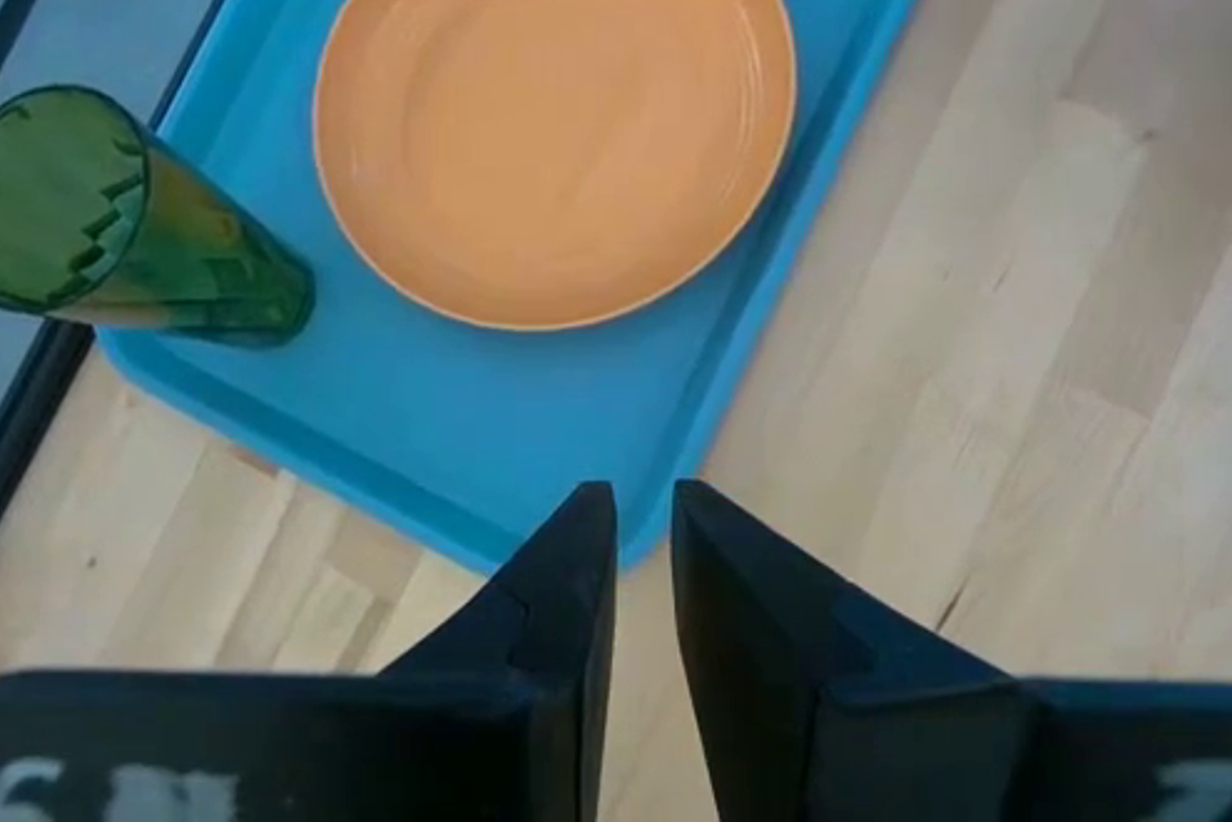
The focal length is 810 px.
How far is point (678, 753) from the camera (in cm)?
38.3
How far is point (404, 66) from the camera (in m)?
0.44
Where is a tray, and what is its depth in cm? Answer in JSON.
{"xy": [446, 419], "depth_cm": 42.5}
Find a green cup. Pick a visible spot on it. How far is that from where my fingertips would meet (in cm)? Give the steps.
Where the fingertips would meet: pixel (636, 522), depth: about 11.0 cm
Green cup: pixel (93, 232), depth: about 35.6 cm
Forward = object depth - fingertip depth = 35.6 - 11.0 = 24.6 cm
Right of the fingertips: about -21.9 cm
Down from the fingertips: about -8.5 cm
Straight-line distance = sqrt(forward^2 + right^2 + down^2) = sqrt(24.6^2 + (-21.9)^2 + (-8.5)^2) = 34.0 cm
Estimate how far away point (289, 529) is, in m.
0.43
